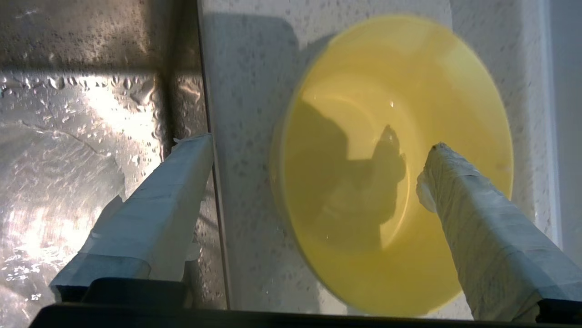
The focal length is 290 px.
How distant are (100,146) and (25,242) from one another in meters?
0.12

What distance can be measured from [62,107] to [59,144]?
0.125ft

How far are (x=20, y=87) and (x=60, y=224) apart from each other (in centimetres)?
14.4

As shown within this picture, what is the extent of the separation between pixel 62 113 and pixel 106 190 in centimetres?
9.1

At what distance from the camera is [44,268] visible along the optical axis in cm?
30.0

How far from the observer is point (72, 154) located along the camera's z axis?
311mm

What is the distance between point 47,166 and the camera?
304mm

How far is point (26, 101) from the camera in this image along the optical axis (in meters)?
0.30

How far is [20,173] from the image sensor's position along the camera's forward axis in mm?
296

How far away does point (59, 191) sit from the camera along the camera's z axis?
12.07 inches

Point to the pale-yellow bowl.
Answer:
(390, 173)

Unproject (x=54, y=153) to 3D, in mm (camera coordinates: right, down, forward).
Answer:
(-248, -12, 306)

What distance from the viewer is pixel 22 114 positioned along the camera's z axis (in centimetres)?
29.6

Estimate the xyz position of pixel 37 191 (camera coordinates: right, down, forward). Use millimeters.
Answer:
(-261, 27, 300)

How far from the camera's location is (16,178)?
0.967 ft
